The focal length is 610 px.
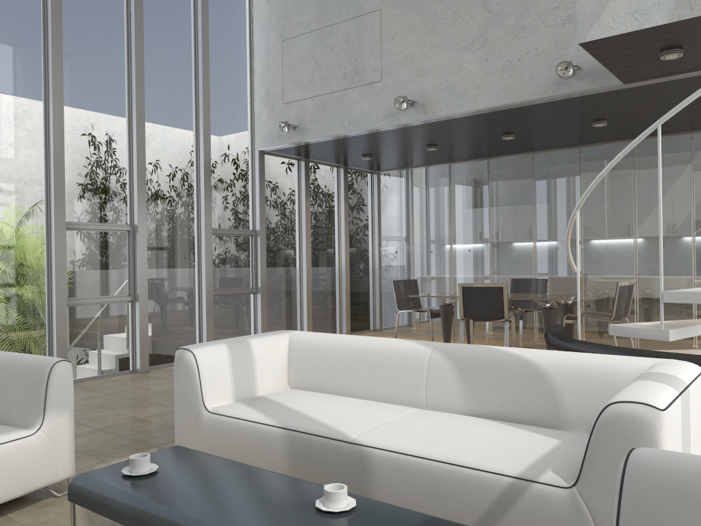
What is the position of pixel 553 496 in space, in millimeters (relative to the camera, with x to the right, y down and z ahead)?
(728, 838, 2176)

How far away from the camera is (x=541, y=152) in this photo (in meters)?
8.56

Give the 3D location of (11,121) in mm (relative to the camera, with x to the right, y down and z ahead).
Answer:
(-3184, -1330, 5710)

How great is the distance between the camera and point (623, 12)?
4119mm

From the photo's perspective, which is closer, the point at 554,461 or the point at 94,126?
the point at 554,461

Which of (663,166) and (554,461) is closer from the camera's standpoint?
(554,461)

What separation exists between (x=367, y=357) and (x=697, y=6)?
3045 millimetres

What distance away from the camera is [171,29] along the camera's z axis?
714cm

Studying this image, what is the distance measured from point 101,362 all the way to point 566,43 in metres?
5.60

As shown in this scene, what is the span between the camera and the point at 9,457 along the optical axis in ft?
9.30

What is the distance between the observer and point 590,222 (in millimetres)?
8122

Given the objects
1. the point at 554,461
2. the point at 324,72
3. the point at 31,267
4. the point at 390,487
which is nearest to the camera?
the point at 554,461

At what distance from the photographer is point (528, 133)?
731cm

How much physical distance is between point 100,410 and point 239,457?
2.30 metres

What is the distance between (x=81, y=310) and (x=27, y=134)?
70.9 inches

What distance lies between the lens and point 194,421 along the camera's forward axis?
3.41 meters

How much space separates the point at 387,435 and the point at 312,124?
212 inches

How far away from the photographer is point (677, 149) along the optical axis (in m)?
7.49

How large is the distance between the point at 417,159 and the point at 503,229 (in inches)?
64.1

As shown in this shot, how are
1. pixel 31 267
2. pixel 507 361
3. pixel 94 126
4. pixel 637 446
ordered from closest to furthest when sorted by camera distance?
pixel 637 446, pixel 507 361, pixel 31 267, pixel 94 126

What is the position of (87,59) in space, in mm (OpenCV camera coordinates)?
(-2731, -2119, 6315)

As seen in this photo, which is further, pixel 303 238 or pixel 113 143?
pixel 303 238

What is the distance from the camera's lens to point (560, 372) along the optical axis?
288 cm
